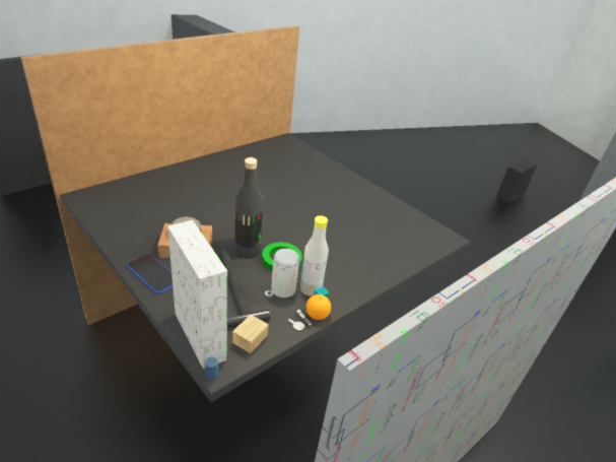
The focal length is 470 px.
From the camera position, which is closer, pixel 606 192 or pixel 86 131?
pixel 606 192

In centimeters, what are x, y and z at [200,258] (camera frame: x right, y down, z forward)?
(-21.7, 5.5, 93.8)

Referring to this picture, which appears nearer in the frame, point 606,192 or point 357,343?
point 606,192

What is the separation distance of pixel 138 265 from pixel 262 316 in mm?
393

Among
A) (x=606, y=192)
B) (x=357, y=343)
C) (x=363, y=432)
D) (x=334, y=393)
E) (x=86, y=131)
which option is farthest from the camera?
(x=357, y=343)

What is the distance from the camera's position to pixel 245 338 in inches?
42.59

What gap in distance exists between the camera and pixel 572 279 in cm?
122.6

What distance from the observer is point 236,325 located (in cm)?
115.1

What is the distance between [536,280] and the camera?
3.125 feet

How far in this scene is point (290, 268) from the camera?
3.933 ft

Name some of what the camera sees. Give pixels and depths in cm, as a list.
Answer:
- bottle (249, 214): 128.4 cm
- box (199, 291): 91.5 cm
- hammer (238, 295): 121.3 cm
- phone (151, 273): 126.7 cm

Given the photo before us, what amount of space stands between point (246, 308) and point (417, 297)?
1274 millimetres

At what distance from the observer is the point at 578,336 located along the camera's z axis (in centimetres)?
216.5

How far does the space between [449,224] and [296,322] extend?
1829mm

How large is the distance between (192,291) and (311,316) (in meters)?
0.347

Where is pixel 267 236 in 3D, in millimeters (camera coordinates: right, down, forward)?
(-129, 16, 1474)

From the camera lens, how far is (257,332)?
1.100 m

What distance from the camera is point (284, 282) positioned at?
1.224 m
